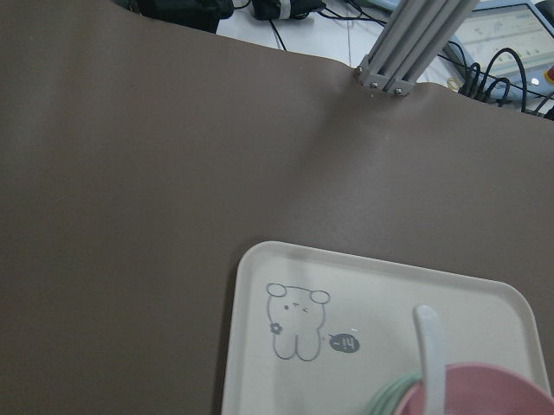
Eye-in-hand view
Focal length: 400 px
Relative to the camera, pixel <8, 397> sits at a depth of 27.9 centimeters.
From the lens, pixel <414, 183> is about 45.9 centimeters away.
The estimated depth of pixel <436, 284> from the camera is 40.8 centimeters.
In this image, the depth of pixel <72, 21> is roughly 42.9 centimeters.
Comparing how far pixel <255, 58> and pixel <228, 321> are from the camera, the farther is pixel <255, 58>.
